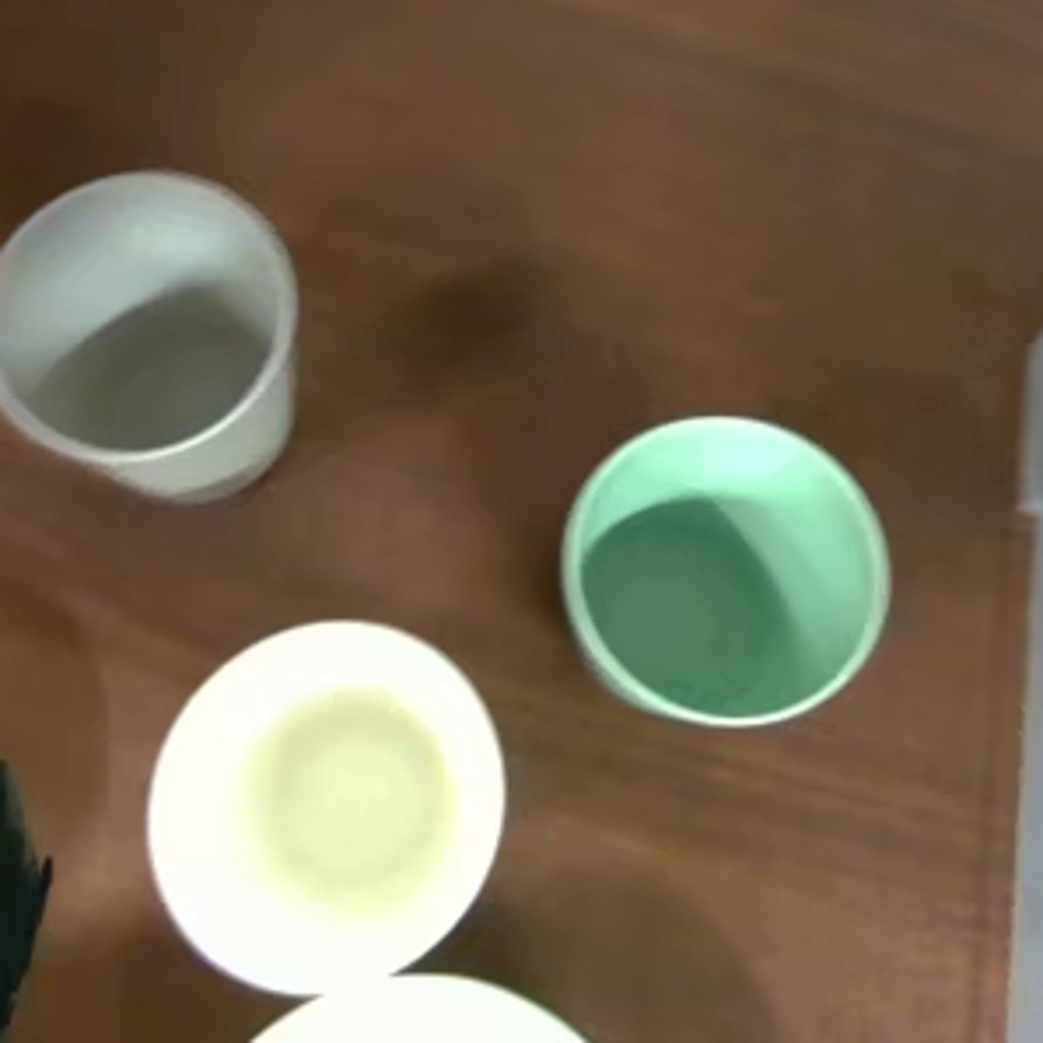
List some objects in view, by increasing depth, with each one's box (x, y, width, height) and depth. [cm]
1. white cup: [147, 623, 357, 375]; 32.4 cm
2. green cup: [564, 416, 325, 312]; 35.5 cm

